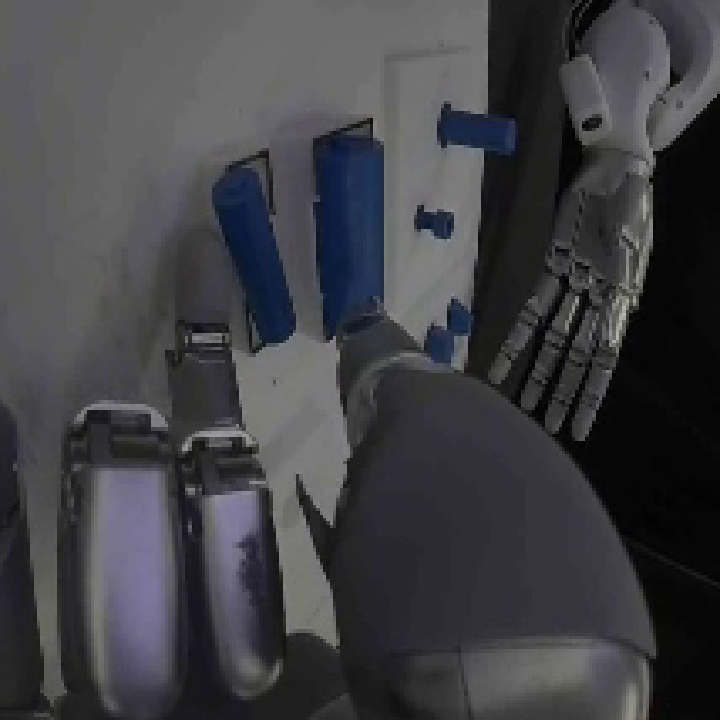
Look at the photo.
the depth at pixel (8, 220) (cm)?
8.9
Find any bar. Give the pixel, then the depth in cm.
(257, 254), 13.6 cm
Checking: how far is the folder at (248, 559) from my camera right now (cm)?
no folder visible
